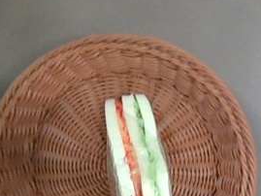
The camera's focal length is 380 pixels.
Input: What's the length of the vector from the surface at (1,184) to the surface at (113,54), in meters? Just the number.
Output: 0.186
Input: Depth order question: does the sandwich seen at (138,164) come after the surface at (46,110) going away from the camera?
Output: No
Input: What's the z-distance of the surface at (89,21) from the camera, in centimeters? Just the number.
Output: 45.3
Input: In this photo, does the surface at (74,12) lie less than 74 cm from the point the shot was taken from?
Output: Yes
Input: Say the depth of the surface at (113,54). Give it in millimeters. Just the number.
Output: 403
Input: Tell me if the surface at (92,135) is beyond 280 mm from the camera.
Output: Yes
